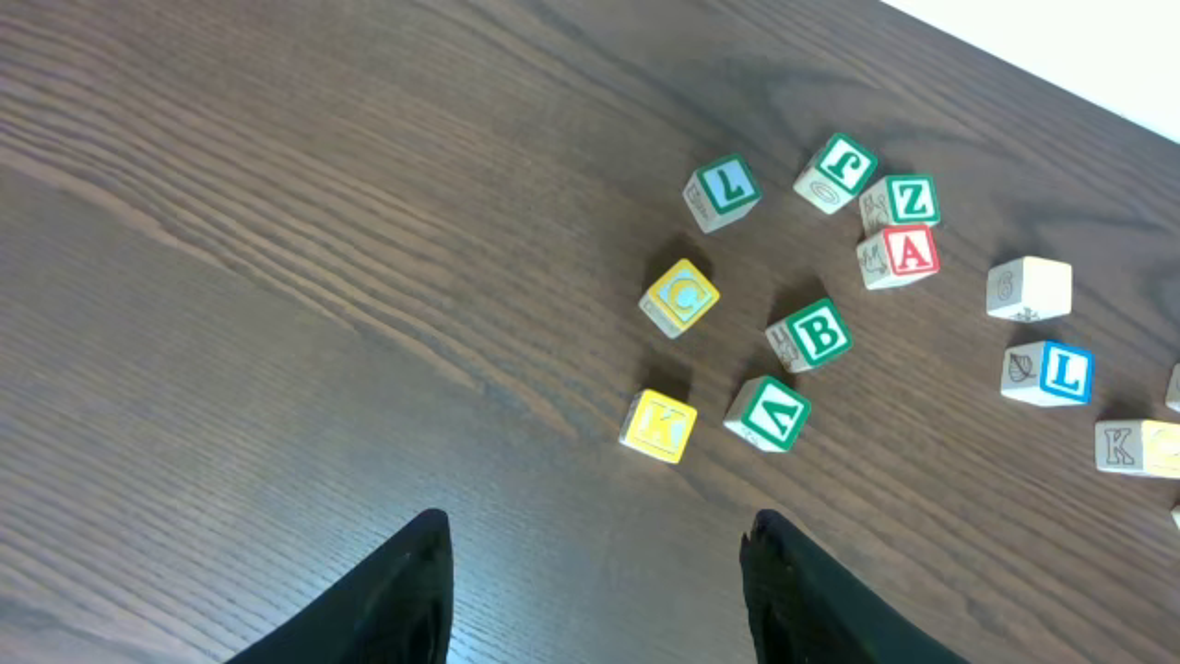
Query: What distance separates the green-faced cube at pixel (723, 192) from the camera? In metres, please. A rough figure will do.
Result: approximately 0.33m
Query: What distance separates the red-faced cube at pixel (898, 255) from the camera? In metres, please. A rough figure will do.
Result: approximately 0.34m
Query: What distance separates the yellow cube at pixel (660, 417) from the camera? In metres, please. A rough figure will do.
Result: approximately 0.31m
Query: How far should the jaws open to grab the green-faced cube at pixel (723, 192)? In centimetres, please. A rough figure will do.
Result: approximately 4cm
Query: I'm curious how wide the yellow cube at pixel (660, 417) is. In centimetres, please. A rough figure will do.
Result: approximately 3cm
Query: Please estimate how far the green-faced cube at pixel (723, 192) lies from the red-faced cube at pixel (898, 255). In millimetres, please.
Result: approximately 106mm
